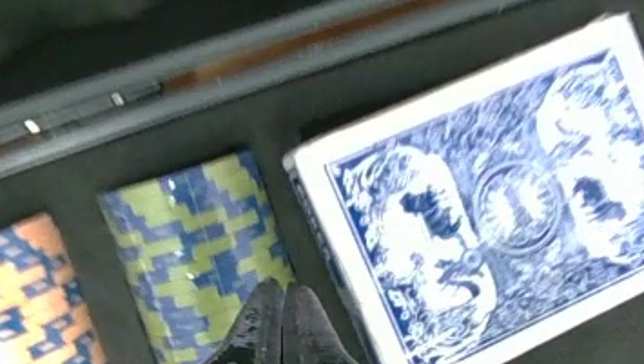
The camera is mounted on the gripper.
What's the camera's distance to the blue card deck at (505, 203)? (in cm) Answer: Its depth is about 19.2 centimeters.
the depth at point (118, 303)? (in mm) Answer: Roughly 191 millimeters.
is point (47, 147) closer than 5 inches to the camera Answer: no
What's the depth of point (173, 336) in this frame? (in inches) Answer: Roughly 7.1 inches.
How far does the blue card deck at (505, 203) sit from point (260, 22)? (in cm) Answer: 7.3 centimeters
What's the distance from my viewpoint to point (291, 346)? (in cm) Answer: About 10.8 centimeters from the camera.
